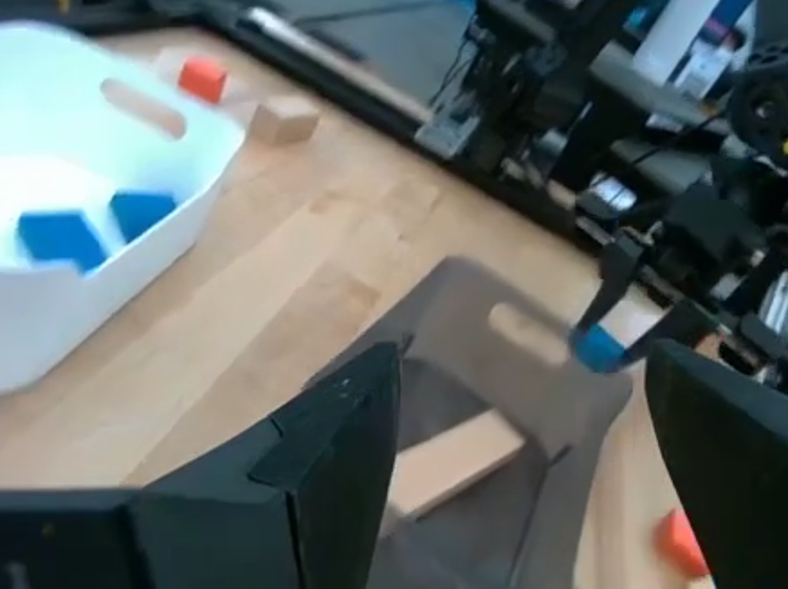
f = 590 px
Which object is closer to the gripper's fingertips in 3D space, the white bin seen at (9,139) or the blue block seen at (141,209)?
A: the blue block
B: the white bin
A: the blue block

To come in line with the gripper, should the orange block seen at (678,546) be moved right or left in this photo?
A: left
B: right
A: left

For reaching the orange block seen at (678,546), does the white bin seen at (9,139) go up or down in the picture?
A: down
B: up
A: down

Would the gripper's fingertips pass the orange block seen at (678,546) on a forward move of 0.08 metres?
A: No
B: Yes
A: No

